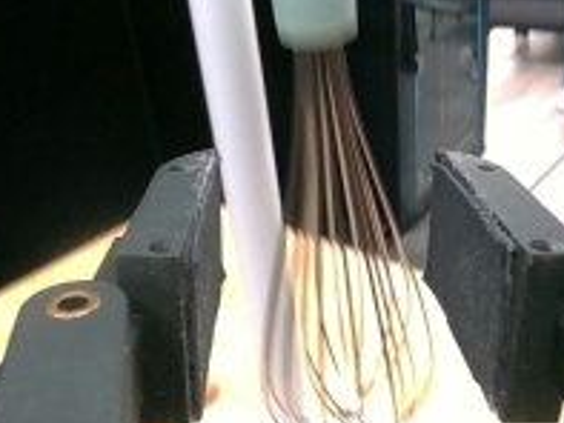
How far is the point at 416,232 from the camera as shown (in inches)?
71.24

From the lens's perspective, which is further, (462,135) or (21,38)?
(462,135)

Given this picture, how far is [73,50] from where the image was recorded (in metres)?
1.275

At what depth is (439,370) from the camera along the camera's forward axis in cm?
45.6

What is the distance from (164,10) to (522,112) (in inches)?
70.36

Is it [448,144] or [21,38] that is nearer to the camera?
[21,38]

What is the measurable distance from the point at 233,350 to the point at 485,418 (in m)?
0.195

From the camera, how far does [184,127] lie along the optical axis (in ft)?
5.083

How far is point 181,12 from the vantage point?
1.458m

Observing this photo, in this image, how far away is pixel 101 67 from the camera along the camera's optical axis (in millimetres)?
1336

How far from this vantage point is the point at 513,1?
3.052 m

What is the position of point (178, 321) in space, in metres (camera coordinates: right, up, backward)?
(-0.013, -0.014, -0.079)

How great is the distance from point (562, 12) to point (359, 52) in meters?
1.922

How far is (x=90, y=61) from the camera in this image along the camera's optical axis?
1312 millimetres

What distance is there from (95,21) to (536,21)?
2.456 m

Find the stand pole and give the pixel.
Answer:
[239,127]

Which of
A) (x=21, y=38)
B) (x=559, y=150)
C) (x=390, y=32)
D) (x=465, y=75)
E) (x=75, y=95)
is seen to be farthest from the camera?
(x=559, y=150)

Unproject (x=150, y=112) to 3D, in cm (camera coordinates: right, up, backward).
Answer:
(-31.0, 23.4, -146.4)
